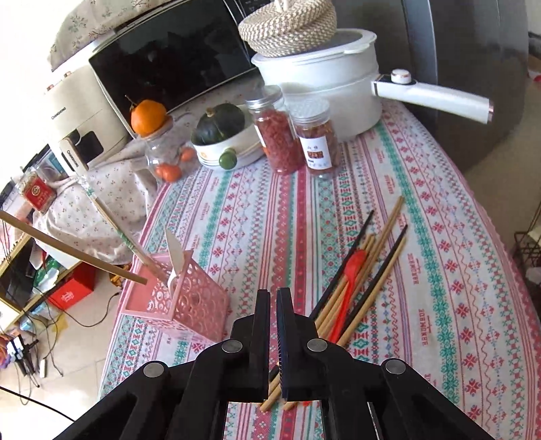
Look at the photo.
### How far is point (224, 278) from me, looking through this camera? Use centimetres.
Maybe 33.5 cm.

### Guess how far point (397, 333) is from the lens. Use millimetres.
216 mm.

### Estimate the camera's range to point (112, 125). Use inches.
The depth is 22.1 in.

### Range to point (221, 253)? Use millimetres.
364 mm from the camera.

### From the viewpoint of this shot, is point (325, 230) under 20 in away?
yes

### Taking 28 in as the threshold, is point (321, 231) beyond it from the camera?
no

